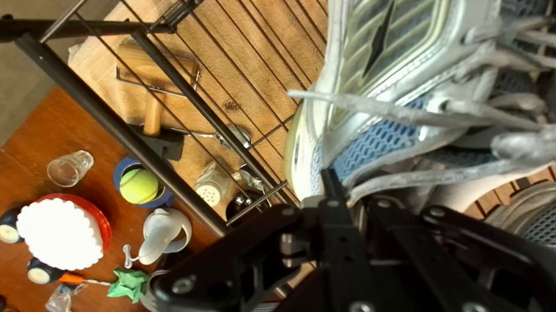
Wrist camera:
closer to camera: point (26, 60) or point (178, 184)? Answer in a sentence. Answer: It looks like point (178, 184) is nearer.
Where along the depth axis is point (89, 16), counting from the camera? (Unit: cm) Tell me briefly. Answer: Somewhere near 116.2 centimetres.
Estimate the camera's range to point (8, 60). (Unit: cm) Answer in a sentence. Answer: It's roughly 123.8 centimetres from the lens.
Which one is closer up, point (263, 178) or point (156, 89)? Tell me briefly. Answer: Point (263, 178), it seems.
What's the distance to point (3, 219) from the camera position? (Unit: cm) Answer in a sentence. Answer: I'd say 59.6 centimetres.
